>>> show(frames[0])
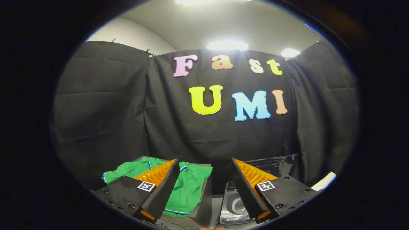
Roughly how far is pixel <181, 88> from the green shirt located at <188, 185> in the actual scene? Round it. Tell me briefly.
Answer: Roughly 89 cm in a straight line.
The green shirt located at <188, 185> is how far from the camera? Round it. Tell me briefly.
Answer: Estimated at 21 cm.
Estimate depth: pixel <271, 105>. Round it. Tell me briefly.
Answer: 88 cm.
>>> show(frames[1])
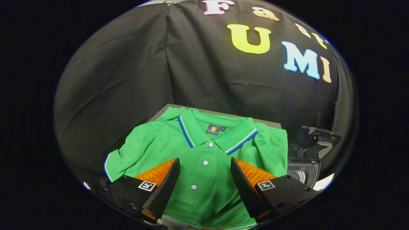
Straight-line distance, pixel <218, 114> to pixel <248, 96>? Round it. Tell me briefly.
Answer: 53 cm
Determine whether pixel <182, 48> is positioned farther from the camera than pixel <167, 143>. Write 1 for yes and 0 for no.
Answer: 1
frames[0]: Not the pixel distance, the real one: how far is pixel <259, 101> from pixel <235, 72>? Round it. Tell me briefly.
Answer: Just about 41 cm.
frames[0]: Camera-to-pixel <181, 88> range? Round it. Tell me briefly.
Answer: Close to 91 cm.
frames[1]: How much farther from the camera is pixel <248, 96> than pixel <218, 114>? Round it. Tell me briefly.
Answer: Approximately 41 cm.
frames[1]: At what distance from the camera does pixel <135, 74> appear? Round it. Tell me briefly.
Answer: Around 44 cm.
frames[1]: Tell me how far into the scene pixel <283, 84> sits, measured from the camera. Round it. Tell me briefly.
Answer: Roughly 58 cm from the viewpoint.
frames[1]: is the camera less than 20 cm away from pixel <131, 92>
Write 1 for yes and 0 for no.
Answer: 0
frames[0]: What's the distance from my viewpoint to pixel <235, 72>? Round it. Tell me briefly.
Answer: 93 cm, roughly.
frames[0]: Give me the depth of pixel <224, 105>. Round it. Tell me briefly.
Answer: Depth: 93 cm.
